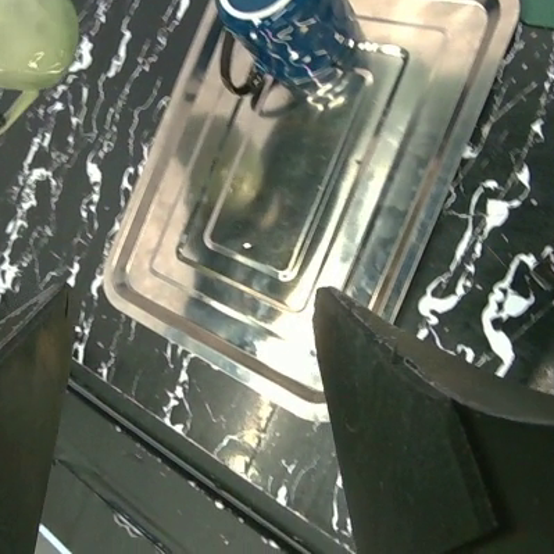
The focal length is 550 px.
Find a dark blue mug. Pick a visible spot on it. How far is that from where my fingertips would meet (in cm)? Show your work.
Where the fingertips would meet: at (193, 297), depth ≈ 14.9 cm
Dark blue mug: at (285, 9), depth ≈ 37.8 cm
Ahead = object depth − fingertip depth = 37.8 − 14.9 = 22.9 cm
Right of the fingertips ≈ 6.1 cm
Down from the fingertips ≈ -17.1 cm
Straight-line distance = √(ahead² + right² + down²) = √(22.9² + 6.1² + (-17.1)²) = 29.2 cm
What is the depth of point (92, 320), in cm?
52.4
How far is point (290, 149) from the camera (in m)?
0.450
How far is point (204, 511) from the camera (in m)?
0.429
